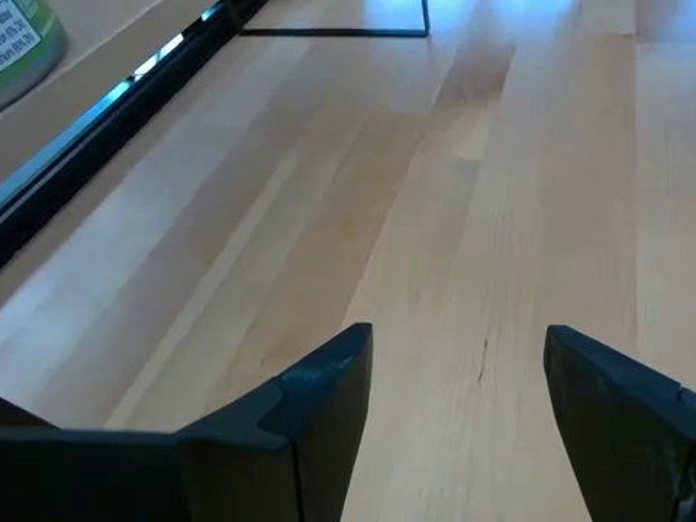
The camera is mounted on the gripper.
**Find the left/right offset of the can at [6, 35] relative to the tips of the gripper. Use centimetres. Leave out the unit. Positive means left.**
11.6

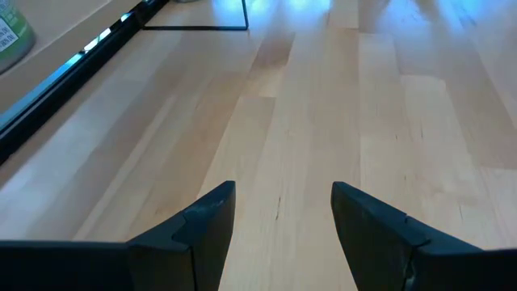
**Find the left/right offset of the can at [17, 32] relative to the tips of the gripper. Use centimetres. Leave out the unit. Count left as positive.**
13.1

